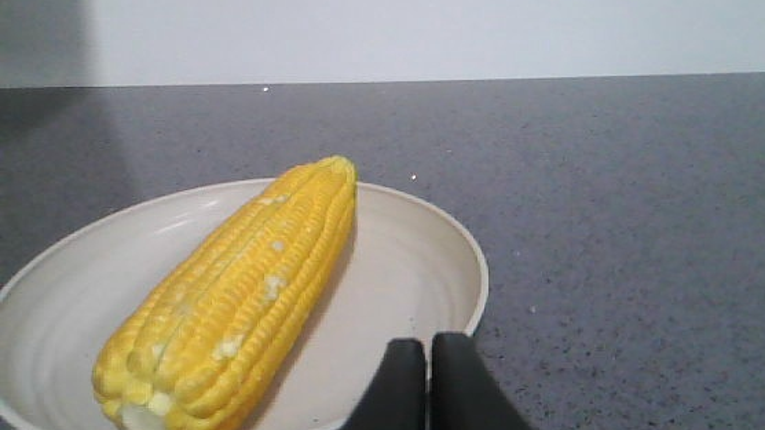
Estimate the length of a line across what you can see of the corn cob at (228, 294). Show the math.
True size ≈ 5.1 cm
Opposite edges: (181, 263), (295, 337)
Apparent size = sqrt((295 - 181)^2 + (337 - 263)^2) = 136 px
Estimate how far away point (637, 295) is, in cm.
30.0
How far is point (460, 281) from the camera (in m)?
0.28
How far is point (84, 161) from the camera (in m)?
0.46
